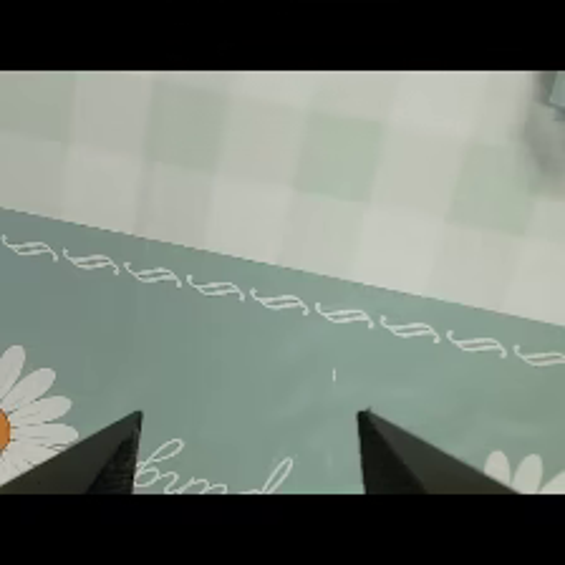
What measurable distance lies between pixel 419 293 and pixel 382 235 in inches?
1.46

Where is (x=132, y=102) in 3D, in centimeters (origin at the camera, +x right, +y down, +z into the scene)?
(-5.8, -11.1, 30.1)

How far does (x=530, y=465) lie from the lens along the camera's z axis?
1.053 ft

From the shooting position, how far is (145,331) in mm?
328

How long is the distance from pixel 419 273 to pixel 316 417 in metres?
0.10

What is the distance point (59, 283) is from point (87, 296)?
0.02 meters

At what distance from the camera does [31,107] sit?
12.10 inches

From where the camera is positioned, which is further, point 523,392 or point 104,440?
point 523,392

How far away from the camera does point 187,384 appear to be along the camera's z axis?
1.089 feet

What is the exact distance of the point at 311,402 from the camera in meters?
0.33

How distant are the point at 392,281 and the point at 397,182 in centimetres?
5.1

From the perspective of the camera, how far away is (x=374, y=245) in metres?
0.30

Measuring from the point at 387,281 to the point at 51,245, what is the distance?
0.19 m

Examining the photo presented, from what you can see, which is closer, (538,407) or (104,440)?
(104,440)

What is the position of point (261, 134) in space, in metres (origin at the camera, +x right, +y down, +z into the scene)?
(0.008, -0.093, 0.298)

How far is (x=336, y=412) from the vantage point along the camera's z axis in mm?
327

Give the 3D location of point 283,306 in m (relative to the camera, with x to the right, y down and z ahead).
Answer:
(0.021, -0.005, 0.316)

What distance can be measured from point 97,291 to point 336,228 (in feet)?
0.45

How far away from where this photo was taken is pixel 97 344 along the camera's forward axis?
1.091ft

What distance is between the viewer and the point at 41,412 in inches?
13.63

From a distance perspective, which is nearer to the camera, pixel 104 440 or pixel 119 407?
pixel 104 440
